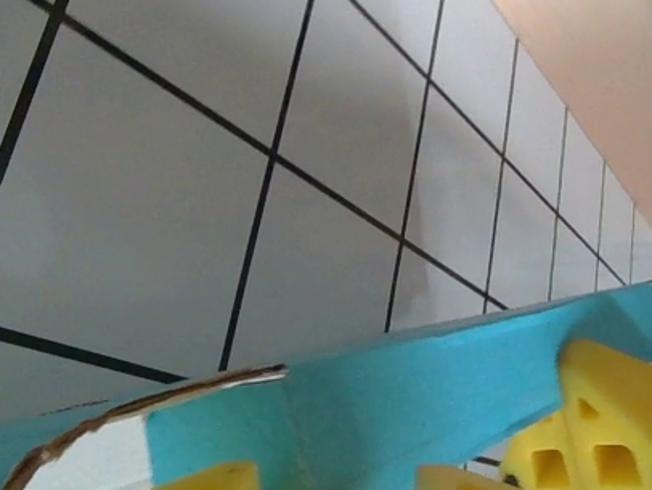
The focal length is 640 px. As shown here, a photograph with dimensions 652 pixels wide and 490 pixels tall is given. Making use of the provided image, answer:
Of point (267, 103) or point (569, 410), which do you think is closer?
point (569, 410)

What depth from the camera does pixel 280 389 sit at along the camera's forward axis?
0.100 m

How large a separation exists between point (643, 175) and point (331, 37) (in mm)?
442

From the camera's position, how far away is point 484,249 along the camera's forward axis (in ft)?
1.346

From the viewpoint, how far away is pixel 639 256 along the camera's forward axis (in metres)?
0.685

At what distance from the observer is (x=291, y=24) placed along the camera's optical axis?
28.5 cm

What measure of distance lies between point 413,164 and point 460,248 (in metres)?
0.066

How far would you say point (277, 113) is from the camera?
0.899 feet

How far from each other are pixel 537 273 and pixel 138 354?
340 mm

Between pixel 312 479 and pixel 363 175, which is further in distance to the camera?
pixel 363 175

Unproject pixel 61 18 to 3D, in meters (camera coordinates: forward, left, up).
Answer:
(0.203, 0.084, 0.072)

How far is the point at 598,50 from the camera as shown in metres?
0.465

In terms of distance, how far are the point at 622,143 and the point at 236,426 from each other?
561mm

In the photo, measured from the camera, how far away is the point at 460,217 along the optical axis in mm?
389

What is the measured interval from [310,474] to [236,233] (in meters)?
0.164

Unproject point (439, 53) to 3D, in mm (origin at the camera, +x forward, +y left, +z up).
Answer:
(381, -67, 114)

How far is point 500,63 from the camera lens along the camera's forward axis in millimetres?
444

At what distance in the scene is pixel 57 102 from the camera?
200mm

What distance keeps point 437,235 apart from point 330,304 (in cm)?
10.3

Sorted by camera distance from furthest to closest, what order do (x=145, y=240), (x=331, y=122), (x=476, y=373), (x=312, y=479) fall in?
(x=331, y=122) > (x=145, y=240) > (x=476, y=373) > (x=312, y=479)

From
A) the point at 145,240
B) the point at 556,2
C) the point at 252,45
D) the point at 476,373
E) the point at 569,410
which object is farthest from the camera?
the point at 556,2

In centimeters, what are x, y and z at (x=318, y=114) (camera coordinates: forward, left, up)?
(29.4, 0.3, 6.0)

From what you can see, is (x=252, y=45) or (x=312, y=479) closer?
(x=312, y=479)
